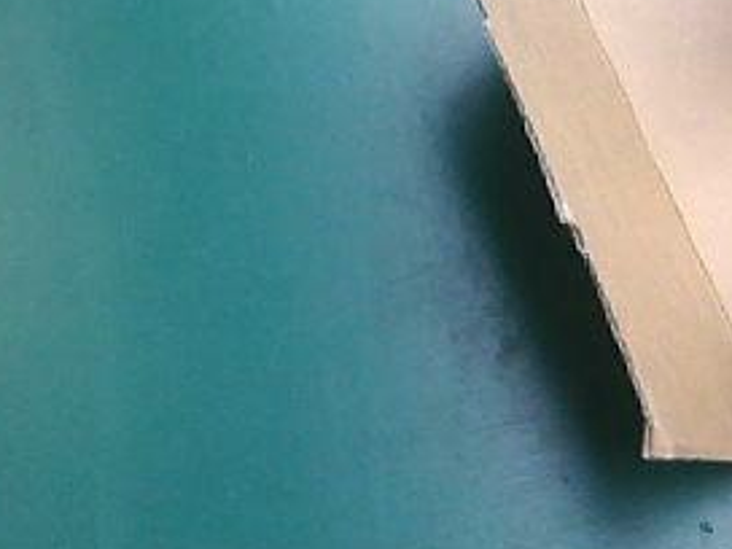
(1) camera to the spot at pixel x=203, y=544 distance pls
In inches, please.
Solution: Roughly 15.3in.
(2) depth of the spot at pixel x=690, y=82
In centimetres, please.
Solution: Looks like 42.0cm.
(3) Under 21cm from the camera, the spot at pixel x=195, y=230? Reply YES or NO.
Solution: NO.
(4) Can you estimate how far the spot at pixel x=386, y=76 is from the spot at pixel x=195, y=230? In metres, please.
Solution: It's about 0.080m.
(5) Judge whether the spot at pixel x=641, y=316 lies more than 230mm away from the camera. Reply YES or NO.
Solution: YES.
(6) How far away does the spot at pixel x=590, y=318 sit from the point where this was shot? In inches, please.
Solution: Roughly 15.8in.
